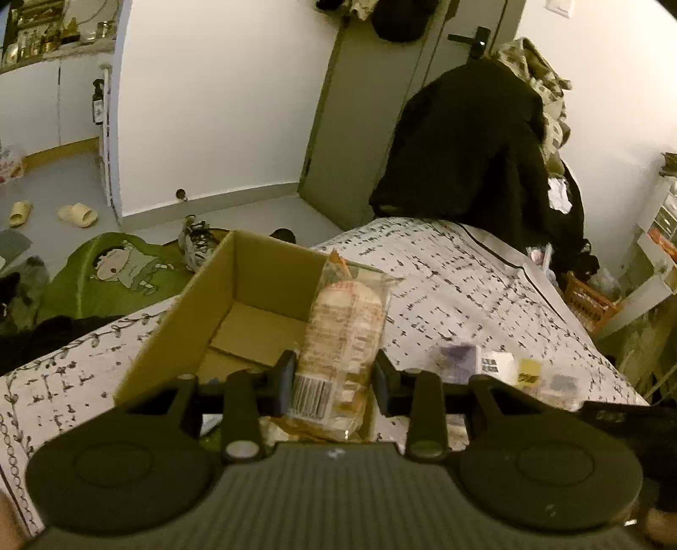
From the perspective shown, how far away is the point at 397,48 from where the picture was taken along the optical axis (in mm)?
968

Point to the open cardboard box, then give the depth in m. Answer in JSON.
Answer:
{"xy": [177, 322], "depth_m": 0.215}

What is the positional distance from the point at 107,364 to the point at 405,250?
1.437ft

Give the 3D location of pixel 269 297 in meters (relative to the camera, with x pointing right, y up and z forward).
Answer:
(-0.069, -0.016, 0.328)

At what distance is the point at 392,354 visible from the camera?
1.124ft

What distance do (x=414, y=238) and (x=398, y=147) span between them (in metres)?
0.268

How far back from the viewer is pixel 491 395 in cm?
7.8

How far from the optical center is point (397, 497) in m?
0.045

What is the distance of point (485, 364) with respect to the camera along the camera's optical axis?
1.082 ft

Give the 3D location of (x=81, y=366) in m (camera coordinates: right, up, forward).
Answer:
(-0.242, -0.081, 0.220)

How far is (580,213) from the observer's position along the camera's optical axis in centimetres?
58.1

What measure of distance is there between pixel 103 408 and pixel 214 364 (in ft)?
0.395

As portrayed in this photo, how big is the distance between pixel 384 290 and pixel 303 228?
127.4cm

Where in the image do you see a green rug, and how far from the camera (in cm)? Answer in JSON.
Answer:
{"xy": [114, 275], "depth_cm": 87.2}

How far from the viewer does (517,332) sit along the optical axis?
15.85 inches

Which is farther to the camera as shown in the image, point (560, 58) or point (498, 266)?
point (560, 58)

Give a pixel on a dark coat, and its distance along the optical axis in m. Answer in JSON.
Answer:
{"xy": [465, 144], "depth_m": 0.484}

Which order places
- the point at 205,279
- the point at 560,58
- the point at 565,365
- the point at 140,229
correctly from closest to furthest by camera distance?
the point at 205,279 < the point at 565,365 < the point at 560,58 < the point at 140,229

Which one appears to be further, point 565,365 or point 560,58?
point 560,58

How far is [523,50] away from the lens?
18.39 inches
